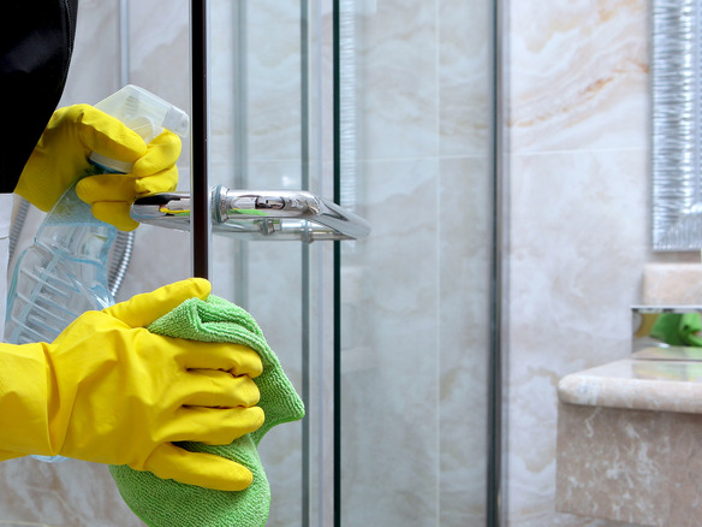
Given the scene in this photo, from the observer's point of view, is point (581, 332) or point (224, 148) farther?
point (581, 332)

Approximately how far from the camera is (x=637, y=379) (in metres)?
0.87

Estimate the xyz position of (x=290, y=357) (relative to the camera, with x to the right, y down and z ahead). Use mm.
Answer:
(-49, 76, 620)

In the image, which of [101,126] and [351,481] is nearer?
[101,126]

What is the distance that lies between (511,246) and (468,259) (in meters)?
0.17

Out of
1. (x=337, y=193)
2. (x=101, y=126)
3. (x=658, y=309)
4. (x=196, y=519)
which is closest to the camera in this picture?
(x=196, y=519)

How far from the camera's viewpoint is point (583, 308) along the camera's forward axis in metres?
1.27

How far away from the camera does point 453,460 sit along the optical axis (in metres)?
1.11

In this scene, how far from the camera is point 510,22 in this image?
131 cm

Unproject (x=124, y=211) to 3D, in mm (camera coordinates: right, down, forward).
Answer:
(-168, -39, 575)

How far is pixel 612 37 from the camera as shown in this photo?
1.24 meters

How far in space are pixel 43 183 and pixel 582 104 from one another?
931mm

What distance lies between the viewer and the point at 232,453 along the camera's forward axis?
17.5 inches

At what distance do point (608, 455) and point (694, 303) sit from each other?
1.46 ft

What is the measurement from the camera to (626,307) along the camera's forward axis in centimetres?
124

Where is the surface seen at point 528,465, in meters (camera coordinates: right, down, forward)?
(0.30, 0.35, 1.31)

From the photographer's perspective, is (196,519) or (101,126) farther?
(101,126)

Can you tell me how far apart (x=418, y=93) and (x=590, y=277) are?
19.8 inches

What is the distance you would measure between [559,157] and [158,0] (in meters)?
0.90

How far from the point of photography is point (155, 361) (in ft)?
1.39

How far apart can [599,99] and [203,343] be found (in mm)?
1010

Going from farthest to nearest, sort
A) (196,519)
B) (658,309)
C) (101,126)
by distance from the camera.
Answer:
(658,309)
(101,126)
(196,519)

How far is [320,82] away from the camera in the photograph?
0.62m
